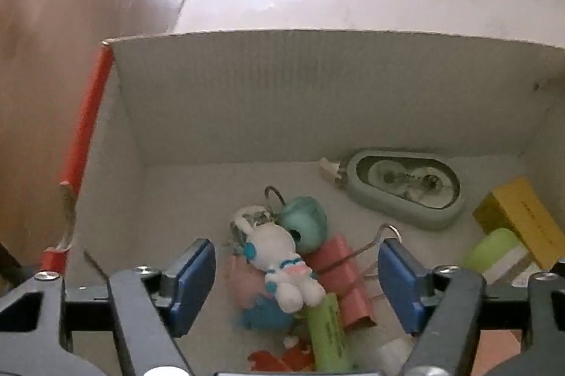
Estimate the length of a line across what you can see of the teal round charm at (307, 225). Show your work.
Physical size ≈ 2.9 cm
Edge pixels: (290, 201), (321, 244)
Size in pixels = √((321 − 290)² + (244 − 201)²) = 53 px
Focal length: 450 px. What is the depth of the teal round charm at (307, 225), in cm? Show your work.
Depth = focal length × physical size / size in pixels = 450 × 2.9 / 53 = 24.6 cm
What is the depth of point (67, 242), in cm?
15.2
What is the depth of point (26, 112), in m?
1.310
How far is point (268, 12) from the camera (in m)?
0.408
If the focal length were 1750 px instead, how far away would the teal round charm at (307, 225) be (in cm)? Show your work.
Depth = focal length × physical size / size in pixels = 1750 × 2.9 / 53 = 95.8 cm
